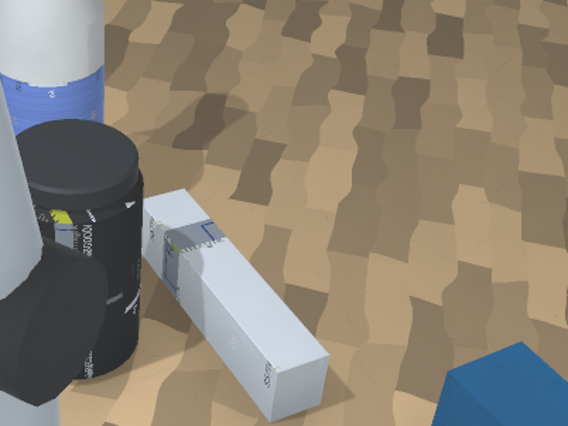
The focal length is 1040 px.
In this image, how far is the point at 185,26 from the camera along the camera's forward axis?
1081 millimetres

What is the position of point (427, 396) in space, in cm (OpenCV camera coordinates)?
(9.4, 12.0, 68.7)

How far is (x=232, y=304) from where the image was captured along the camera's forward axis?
66.9 cm

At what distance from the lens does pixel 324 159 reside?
2.969ft

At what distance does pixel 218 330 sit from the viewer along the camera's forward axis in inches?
26.96

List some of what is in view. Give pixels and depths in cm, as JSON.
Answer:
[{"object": "box", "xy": [233, 306], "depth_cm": 66.8}]

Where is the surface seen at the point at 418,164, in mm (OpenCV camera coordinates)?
(115, -41, 913)

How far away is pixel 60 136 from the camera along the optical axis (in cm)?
61.4

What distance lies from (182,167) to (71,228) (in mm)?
296

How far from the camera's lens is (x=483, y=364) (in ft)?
2.014

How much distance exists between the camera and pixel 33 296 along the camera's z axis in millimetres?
416

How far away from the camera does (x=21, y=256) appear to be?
0.411 m
